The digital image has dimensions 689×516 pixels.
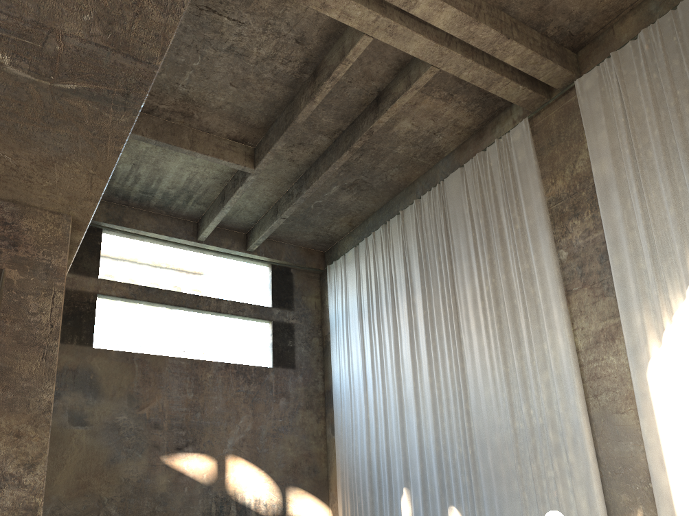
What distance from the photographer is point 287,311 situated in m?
17.4

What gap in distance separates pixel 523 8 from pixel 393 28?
2325mm

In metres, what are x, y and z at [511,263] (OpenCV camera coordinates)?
(3.21, 0.11, 11.70)

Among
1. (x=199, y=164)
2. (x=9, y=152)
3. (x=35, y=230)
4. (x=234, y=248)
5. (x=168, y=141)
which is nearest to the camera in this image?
(x=9, y=152)

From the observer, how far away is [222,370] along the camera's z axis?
15.6 m

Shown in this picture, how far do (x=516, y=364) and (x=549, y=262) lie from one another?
1932mm

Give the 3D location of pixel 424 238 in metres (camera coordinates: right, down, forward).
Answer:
(1.87, -0.44, 14.22)

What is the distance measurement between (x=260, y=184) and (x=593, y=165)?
7.75 meters

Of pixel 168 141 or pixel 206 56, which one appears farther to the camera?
pixel 168 141

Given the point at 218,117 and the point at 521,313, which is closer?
the point at 521,313

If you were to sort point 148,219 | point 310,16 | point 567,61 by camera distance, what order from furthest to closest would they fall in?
point 148,219, point 567,61, point 310,16

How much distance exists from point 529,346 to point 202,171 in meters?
8.42

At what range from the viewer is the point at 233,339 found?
43086mm

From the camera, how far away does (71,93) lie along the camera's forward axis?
156 inches

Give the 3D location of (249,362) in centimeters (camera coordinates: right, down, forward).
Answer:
(-678, 740, 4226)

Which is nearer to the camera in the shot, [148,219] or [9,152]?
[9,152]

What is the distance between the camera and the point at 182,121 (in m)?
12.9

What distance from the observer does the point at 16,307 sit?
4.73 m

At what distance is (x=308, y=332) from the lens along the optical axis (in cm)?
1751

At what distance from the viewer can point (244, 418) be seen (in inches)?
605

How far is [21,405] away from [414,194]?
38.8 feet

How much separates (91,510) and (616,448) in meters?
10.7

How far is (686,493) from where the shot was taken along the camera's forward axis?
26.3 ft
